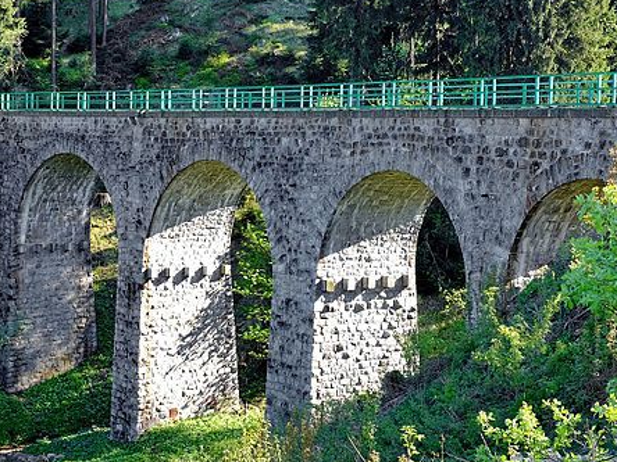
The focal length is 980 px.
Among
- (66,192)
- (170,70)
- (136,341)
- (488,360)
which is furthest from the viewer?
(170,70)

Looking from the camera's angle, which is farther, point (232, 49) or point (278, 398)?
point (232, 49)

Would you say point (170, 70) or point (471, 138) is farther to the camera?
point (170, 70)

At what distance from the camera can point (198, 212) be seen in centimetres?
2538

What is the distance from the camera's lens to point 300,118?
20061 millimetres

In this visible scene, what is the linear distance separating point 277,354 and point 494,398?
26.3 feet

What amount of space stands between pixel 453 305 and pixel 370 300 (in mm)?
2621

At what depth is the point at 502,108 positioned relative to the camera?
15604 mm

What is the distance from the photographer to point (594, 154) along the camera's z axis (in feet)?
46.5

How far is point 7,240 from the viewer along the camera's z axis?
31.1 meters

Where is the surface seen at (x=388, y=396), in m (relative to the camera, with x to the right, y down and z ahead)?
(1.45, 2.99, 17.81)

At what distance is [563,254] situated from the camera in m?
15.2

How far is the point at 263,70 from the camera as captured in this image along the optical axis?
167 ft

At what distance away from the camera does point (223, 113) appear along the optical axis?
22236 millimetres

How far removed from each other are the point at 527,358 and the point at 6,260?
71.0 feet

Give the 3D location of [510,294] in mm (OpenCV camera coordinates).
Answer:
(3216, 1016, 15573)

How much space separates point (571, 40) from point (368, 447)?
771 inches

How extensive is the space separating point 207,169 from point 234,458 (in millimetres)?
11395

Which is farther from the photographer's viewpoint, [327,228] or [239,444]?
[327,228]

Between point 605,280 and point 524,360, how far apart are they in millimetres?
7402

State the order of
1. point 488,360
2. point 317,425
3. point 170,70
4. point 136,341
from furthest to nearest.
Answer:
point 170,70 → point 136,341 → point 317,425 → point 488,360

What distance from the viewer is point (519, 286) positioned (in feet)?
51.2

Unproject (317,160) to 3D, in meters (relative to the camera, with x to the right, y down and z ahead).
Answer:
(0.18, -1.42, 19.67)
